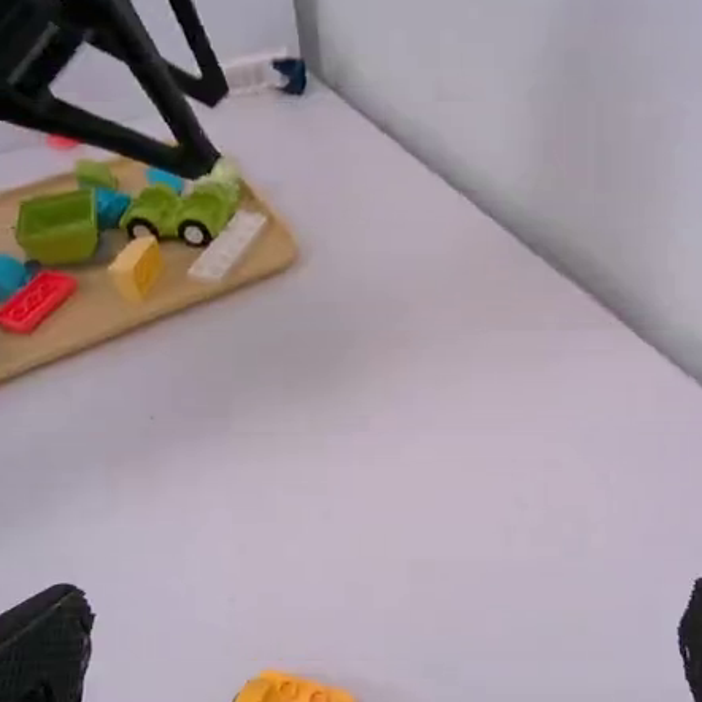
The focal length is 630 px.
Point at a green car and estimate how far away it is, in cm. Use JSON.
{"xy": [196, 218], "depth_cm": 55.3}
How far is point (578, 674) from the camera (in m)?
0.320
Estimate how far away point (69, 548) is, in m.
0.376
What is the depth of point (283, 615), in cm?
34.5
